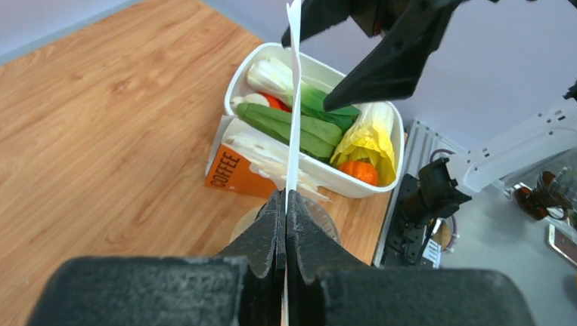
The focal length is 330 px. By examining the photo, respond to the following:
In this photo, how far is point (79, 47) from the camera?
1.995 feet

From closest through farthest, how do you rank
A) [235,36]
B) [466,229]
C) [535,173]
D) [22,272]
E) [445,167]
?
[22,272], [445,167], [466,229], [235,36], [535,173]

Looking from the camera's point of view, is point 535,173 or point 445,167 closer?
point 445,167

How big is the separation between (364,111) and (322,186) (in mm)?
188

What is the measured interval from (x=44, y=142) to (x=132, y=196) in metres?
0.15

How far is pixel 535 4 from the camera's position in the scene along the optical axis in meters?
0.61

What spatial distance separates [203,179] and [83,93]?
25.6 centimetres

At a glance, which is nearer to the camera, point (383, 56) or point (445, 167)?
point (383, 56)

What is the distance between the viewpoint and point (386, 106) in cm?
69.1

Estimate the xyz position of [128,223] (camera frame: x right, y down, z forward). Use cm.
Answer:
(-23.0, 8.7, 46.8)

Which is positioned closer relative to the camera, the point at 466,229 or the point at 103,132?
the point at 103,132

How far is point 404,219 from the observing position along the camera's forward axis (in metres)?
0.65

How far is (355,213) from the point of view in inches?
24.88

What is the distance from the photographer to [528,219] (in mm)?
817

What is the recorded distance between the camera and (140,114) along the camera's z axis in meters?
0.58

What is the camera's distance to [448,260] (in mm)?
648

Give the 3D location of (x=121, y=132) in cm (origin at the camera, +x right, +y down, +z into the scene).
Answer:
(-27.9, -5.1, 54.3)

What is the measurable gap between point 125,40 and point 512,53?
2.643 ft

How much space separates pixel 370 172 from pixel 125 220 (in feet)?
1.34

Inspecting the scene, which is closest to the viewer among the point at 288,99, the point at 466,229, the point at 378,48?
the point at 378,48

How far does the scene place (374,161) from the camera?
0.61 meters

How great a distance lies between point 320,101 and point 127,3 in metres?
0.49

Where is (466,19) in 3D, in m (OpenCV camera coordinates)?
(0.374, -0.303, 0.678)
